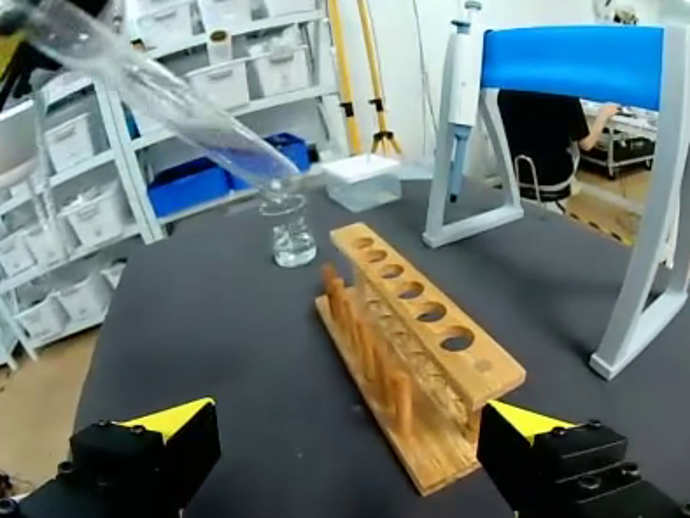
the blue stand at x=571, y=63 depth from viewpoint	9 inches.
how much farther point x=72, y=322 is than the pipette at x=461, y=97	56 inches.
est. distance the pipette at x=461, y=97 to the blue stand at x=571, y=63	5 inches.
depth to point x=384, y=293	10 inches.
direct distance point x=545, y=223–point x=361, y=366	14 inches.
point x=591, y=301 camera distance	13 inches.
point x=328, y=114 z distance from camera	90 inches.
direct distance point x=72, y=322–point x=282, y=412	87 inches.
